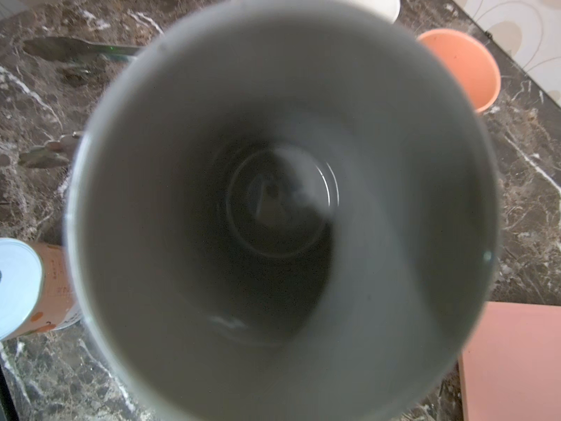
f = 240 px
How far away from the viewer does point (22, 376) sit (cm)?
Approx. 24 centimetres.
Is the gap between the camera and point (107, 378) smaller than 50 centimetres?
Yes.
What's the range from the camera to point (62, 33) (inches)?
Approx. 13 inches.
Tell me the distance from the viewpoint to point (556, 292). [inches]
Approx. 10 inches.
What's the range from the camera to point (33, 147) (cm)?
Approx. 29 centimetres.
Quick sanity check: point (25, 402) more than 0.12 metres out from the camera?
Yes.
